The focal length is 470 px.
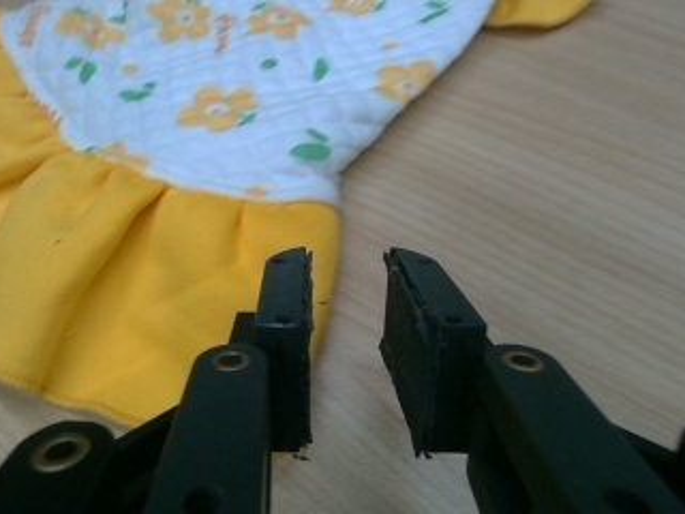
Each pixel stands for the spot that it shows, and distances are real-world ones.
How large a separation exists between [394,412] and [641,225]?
0.105 metres

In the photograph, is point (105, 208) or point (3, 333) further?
point (105, 208)

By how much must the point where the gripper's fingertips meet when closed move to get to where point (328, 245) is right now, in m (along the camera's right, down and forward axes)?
(-0.005, -0.010, 0.038)

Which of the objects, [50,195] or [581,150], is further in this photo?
[581,150]

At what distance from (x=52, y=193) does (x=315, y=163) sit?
0.091m

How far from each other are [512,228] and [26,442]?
0.481 ft

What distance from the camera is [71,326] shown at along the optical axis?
136 millimetres

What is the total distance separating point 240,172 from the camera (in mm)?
162

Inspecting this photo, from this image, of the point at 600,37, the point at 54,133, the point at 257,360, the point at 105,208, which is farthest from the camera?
the point at 600,37

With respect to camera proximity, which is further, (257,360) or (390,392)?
(390,392)

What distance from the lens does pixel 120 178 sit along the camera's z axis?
15.6 centimetres

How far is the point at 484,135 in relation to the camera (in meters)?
0.184

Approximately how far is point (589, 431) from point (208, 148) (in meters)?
0.148

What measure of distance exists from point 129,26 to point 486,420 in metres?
0.217

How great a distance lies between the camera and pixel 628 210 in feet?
0.539

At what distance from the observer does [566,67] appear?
0.205m

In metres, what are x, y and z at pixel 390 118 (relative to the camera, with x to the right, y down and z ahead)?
(0.019, -0.055, 0.185)

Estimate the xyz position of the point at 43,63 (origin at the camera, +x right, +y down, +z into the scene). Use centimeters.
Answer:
(-12.8, -8.3, 18.9)

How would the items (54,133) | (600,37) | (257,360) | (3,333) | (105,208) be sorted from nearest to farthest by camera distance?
(257,360) → (3,333) → (105,208) → (54,133) → (600,37)

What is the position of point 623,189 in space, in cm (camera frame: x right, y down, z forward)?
(9.8, -2.4, 16.9)

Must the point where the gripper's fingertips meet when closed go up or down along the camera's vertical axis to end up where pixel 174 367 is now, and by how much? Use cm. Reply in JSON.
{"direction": "down", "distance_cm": 2.1}

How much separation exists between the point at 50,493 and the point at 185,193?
120 mm

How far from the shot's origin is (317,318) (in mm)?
140

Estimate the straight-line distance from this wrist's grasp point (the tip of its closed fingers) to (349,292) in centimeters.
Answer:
3.5

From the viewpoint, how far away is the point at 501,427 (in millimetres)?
64

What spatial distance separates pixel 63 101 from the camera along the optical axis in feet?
0.589

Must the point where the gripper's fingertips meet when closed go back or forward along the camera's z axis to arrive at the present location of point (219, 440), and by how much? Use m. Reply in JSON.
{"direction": "back", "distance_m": 0.060}
